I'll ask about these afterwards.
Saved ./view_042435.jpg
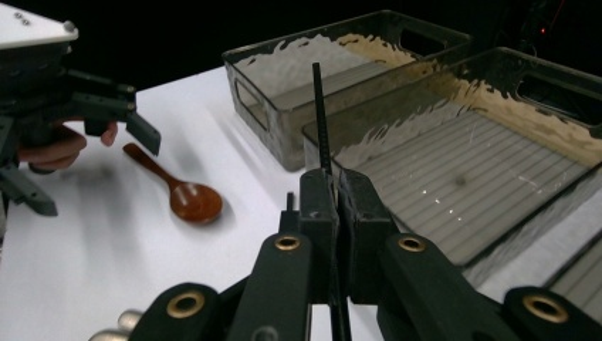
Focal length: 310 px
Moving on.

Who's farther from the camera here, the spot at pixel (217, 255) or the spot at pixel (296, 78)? the spot at pixel (296, 78)
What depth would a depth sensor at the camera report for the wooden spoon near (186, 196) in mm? 286 mm
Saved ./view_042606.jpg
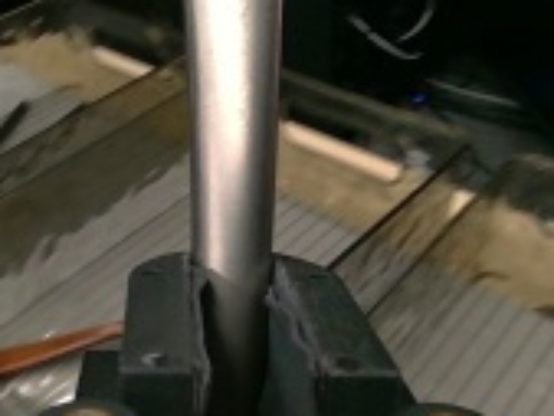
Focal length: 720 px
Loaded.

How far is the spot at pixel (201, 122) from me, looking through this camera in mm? 91 mm
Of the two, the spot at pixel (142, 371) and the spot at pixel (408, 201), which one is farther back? the spot at pixel (408, 201)
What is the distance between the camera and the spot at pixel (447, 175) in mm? 358 mm
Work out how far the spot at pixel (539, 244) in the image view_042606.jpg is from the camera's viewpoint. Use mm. 383 mm
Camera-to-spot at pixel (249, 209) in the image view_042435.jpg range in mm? 290 mm
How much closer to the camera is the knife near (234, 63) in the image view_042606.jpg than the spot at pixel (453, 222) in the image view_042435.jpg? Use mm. 173 mm
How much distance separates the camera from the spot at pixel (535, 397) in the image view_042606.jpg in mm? 344 mm
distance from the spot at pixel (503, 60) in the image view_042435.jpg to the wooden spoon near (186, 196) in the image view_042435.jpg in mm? 362 mm
